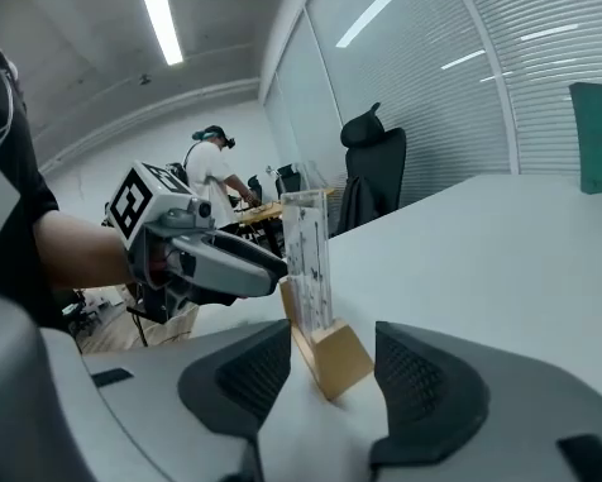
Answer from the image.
Measured from the camera, the spot at (340, 104) is 1.25 m away.
The spot at (409, 192) is at a depth of 1.00 m.
Seen from the camera, the spot at (333, 106) lies at a depth of 1.36 m.
The camera sees the spot at (310, 401) at a depth of 0.13 m.
A straight line from the spot at (373, 96) to the spot at (310, 401) would be 1.36 m long.
The spot at (373, 96) is at a depth of 0.93 m.
The spot at (347, 346) lies at roughly 0.12 m from the camera.
